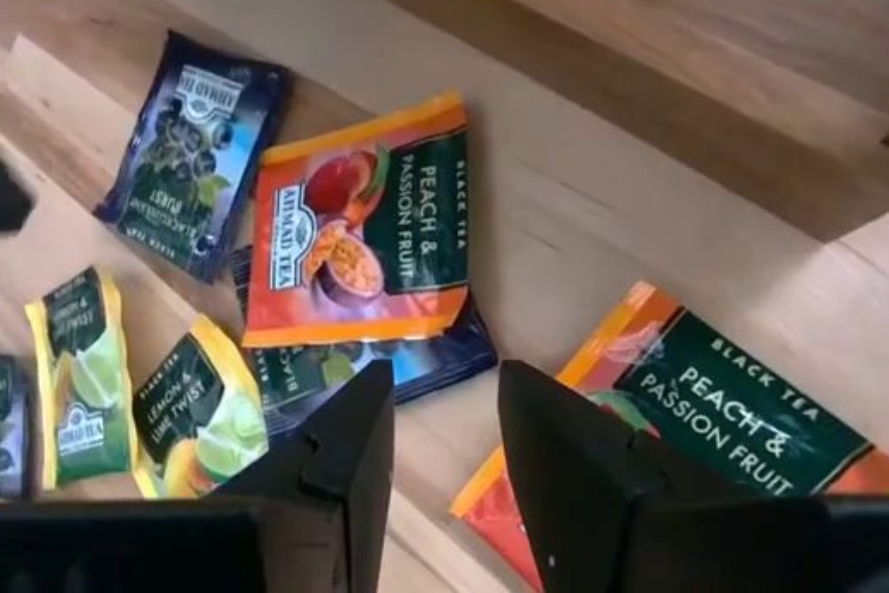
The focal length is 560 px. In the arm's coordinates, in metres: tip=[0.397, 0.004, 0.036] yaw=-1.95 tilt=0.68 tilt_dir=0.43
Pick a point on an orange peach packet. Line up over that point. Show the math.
Orange peach packet: pixel (357, 216)
Where the gripper would land: (521, 370)
Offset right in the image ≈ -0.043 m
Offset up in the image ≈ 0.043 m
Image right, in the arm's axes = (cos(yaw), sin(yaw)) = (cos(-1.95), sin(-1.95)) = (-0.370, -0.929)
Image up, in the arm's axes = (-sin(yaw), cos(yaw)) = (0.929, -0.370)
Move = offset right × image right + offset up × image up = -0.043 × (-0.370, -0.929) + 0.043 × (0.929, -0.370) = (0.056, 0.024) m
New position = tip + move = (0.397, 0.004) + (0.056, 0.024) = (0.453, 0.028) m
Length of the move = √(0.056² + 0.024²) = 0.061 m
Lined up before the move (within 0.02 m)? 0.061 ≥ 0.02, so no
